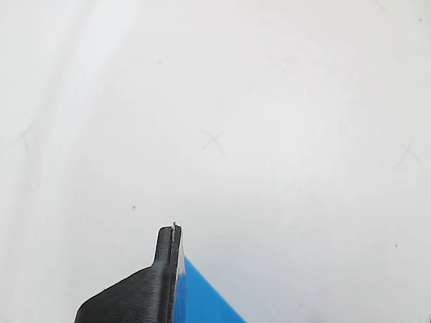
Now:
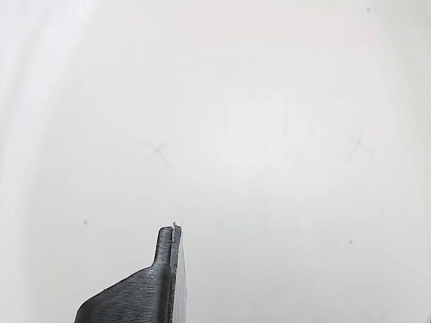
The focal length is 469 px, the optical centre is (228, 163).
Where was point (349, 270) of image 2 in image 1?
[392, 273]
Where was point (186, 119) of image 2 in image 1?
[243, 110]
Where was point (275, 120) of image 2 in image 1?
[330, 120]
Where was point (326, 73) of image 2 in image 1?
[379, 78]
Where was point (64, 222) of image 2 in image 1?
[110, 204]
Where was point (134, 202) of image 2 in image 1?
[186, 189]
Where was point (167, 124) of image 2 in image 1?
[223, 114]
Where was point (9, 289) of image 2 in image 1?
[44, 270]
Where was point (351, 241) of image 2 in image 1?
[395, 244]
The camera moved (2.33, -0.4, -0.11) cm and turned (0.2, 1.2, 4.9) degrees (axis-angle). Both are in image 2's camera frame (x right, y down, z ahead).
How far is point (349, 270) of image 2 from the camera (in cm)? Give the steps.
Same point in image 1: (392, 273)
Lens distortion: too large to triangulate
Depth by eye ≈ 21.9 cm
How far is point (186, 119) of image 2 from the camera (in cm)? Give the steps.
Same point in image 1: (243, 110)
Lens distortion: small
With the camera's turn undone = (243, 110) rotated by (-0.2, -1.2, -4.9) degrees = (229, 111)
Disparity in x = 229 - 186 = 43 px
Pixels from centre = 229 - 228 = 1 px
Depth = (focal length · move right - pixels from centre · move ahead) / disparity = (469 · 2.33 - 1 · (-0.11)) / 43 = (1092.77 - (-0.11)) / 43 = 1092.88 / 43 = 25.4 cm
